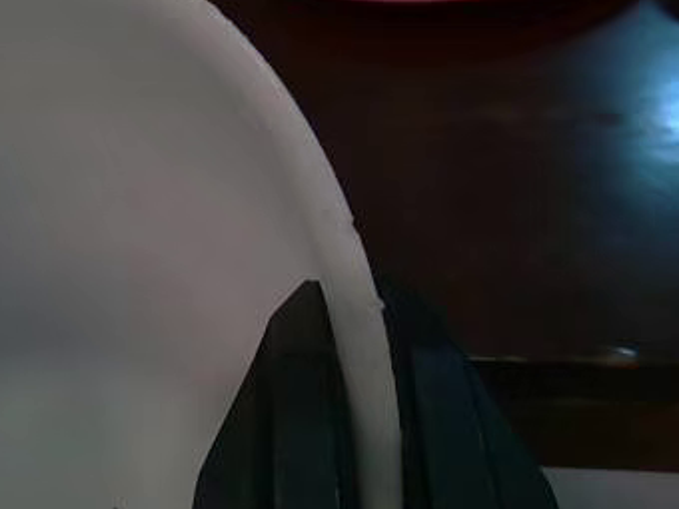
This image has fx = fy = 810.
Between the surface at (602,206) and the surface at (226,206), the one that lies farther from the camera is the surface at (602,206).
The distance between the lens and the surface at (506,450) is 78 mm.
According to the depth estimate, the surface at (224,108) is 101 mm from the camera.
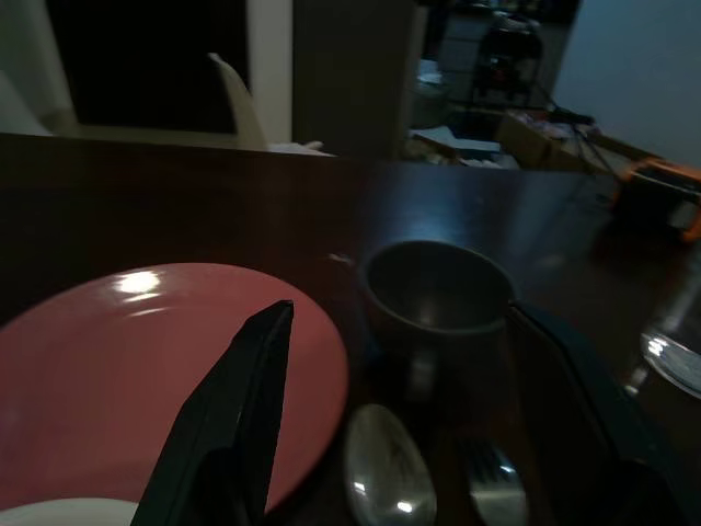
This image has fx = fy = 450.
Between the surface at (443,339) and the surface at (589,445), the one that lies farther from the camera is the surface at (443,339).
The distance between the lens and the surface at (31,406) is 229 mm.
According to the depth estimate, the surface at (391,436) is 227 mm from the camera.
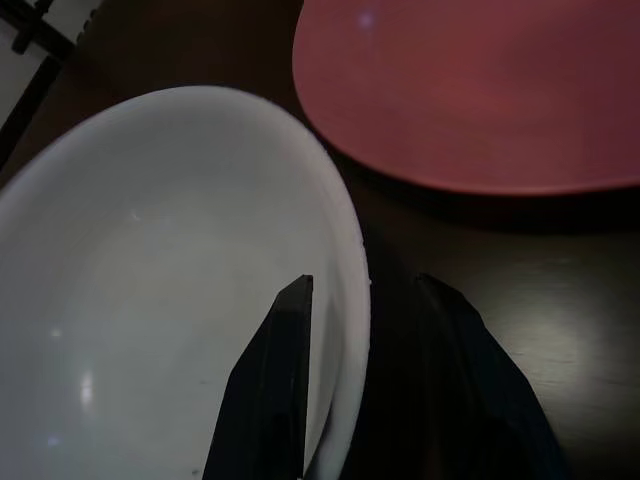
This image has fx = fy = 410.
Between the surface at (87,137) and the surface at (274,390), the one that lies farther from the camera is the surface at (87,137).
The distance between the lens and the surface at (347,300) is 86 mm.
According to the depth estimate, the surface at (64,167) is 147 mm from the camera.
